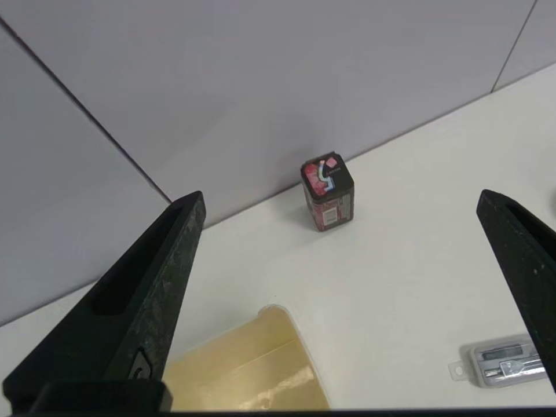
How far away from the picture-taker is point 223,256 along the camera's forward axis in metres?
0.420

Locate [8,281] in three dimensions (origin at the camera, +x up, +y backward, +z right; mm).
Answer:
(-69, -373, -252)

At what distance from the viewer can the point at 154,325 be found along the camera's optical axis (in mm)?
83

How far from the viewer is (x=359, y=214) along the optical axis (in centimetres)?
41.5

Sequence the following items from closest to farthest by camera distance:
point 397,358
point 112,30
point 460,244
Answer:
point 112,30, point 397,358, point 460,244

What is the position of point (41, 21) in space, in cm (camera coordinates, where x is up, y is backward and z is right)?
(9.5, -20.0, -11.9)

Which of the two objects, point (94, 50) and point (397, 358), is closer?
point (94, 50)

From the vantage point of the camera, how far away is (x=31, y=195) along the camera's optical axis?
0.972 ft

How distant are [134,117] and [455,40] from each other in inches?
11.61

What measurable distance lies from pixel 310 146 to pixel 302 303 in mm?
163

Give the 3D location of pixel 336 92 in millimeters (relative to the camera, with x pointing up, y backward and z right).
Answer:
(106, -337, 54)

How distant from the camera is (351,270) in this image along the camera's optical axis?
1.280ft

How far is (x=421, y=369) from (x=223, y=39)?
1.065ft

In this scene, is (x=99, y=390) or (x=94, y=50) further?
(x=94, y=50)

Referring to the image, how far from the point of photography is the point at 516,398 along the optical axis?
1.019 ft

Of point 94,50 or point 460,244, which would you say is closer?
point 94,50

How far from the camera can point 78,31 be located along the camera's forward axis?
211 millimetres

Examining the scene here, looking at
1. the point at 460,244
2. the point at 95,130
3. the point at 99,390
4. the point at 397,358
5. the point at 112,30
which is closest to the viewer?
the point at 99,390

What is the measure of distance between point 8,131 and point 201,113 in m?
0.121

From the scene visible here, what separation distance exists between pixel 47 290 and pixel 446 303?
0.413 m

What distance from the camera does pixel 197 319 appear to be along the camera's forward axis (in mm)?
396

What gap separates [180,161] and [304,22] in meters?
0.152

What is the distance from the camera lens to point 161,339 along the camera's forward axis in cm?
8.6
